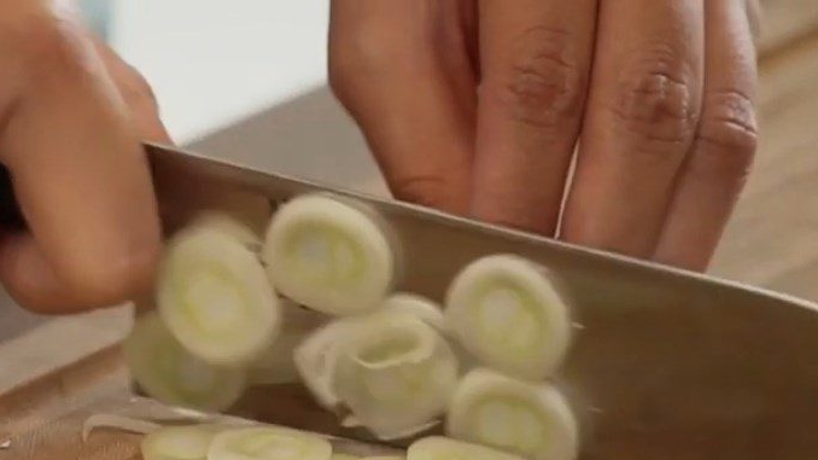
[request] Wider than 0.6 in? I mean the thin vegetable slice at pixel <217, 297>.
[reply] Yes.
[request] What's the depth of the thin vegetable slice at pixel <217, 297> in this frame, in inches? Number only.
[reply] 25.9
